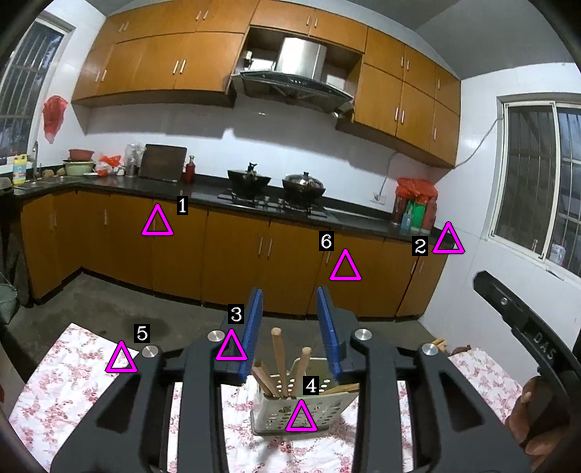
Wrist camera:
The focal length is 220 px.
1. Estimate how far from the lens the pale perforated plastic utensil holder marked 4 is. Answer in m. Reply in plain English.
I'd estimate 0.24 m.
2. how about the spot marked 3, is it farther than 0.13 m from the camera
No
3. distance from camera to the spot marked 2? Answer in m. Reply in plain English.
About 1.65 m.
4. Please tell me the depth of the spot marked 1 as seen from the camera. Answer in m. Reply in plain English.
The spot marked 1 sits about 1.26 m away.
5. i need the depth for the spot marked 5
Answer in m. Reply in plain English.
I'd estimate 0.30 m.
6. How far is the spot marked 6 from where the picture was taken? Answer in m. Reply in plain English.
Roughly 1.51 m.
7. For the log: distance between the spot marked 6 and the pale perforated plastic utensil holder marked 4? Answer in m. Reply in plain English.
1.33 m or so.
